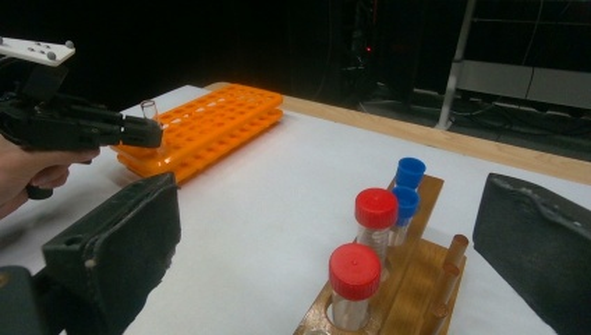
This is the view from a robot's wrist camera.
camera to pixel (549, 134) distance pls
159 centimetres

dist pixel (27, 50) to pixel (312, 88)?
156 centimetres

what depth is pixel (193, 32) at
137 centimetres

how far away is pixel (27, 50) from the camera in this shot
25 centimetres

